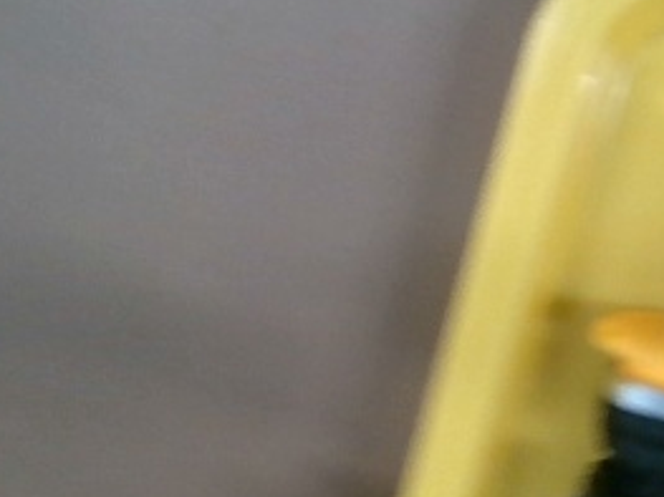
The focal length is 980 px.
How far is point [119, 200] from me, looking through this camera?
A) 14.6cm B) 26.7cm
B) 26.7cm
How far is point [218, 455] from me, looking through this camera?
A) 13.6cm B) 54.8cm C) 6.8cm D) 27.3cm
D) 27.3cm
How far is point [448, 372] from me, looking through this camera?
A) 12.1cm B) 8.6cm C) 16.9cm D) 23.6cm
D) 23.6cm
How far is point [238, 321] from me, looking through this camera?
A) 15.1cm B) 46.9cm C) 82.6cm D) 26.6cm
D) 26.6cm
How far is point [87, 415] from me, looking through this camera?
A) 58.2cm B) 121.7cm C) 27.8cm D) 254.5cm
C) 27.8cm
